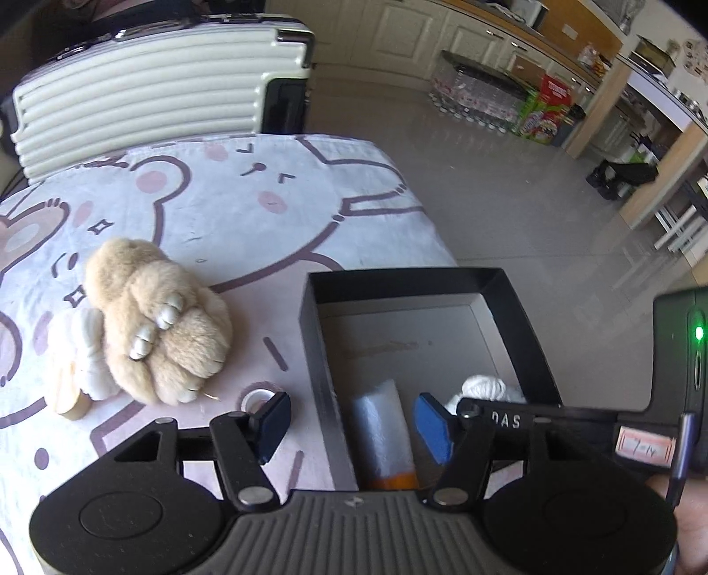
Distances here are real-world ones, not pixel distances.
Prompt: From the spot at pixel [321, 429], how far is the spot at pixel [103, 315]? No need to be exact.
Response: approximately 20cm

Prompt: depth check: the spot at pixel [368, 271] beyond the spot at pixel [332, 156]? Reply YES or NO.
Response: NO

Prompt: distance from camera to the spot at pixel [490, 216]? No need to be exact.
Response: approximately 78cm

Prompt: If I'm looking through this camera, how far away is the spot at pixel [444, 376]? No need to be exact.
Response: approximately 31cm

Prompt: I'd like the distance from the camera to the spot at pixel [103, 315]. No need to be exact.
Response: approximately 20cm

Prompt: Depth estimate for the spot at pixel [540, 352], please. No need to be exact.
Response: approximately 26cm

